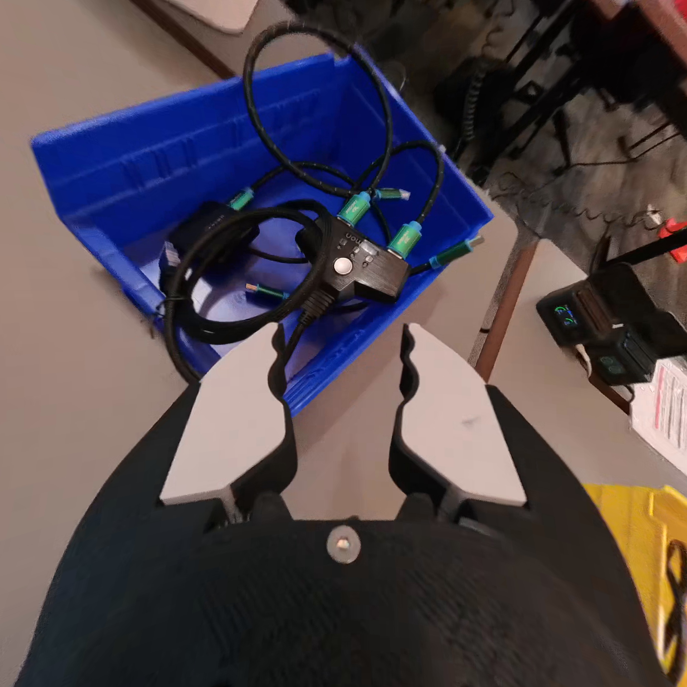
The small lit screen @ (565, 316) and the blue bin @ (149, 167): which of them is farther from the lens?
small lit screen
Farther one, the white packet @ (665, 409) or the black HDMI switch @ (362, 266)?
white packet
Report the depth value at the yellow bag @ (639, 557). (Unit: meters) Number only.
0.246
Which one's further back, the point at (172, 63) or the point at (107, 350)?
point at (172, 63)
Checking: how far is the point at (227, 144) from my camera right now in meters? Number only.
0.248
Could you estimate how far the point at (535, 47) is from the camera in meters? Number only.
1.251
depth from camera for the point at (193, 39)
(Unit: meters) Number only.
0.331
